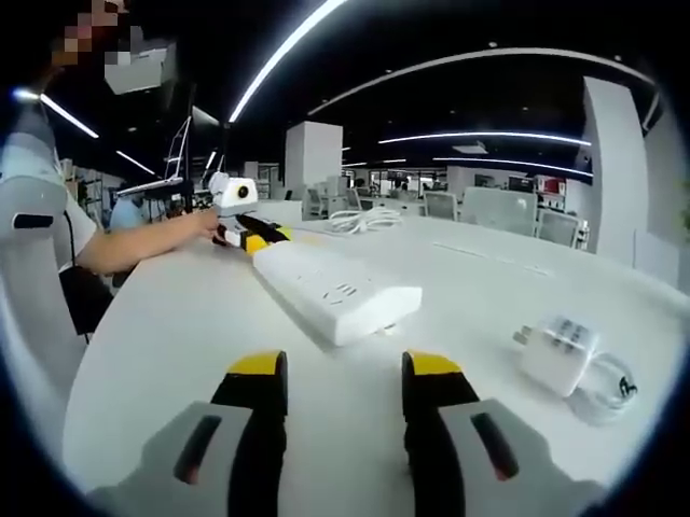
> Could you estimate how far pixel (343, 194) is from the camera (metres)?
Pixel (343, 194) sits about 3.929 metres away.
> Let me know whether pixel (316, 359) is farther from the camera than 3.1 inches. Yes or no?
yes
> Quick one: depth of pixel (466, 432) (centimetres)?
Close to 4.5 centimetres.
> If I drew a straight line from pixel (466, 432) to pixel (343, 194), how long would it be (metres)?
My estimate is 4.057 metres.
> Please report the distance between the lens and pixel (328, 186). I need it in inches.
Somewhere near 163.7 inches.
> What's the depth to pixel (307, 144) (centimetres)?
Approximately 419.8 centimetres.
